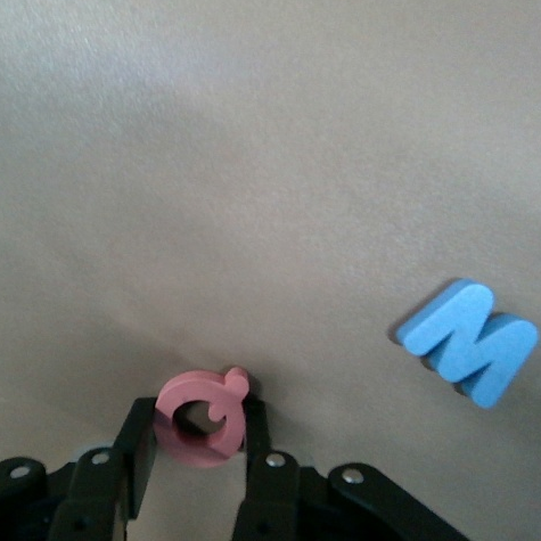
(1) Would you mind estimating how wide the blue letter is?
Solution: 3.6 centimeters
